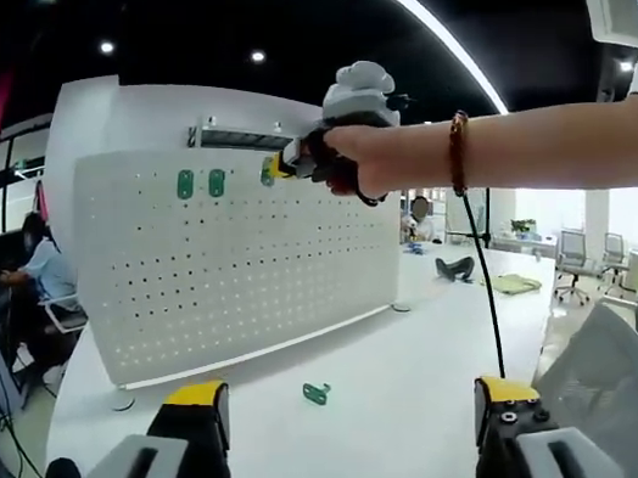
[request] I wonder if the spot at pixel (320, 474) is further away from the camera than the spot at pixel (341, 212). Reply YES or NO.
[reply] NO
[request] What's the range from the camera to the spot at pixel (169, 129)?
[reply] 2259 mm
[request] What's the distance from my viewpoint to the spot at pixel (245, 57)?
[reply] 2396 mm
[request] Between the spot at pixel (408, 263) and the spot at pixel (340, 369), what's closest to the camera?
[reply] The spot at pixel (340, 369)
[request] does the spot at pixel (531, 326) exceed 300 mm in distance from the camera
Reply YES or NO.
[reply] YES
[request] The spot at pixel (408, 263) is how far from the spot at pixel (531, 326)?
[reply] 826 mm
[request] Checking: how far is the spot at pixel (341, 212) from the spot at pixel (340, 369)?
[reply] 316 mm
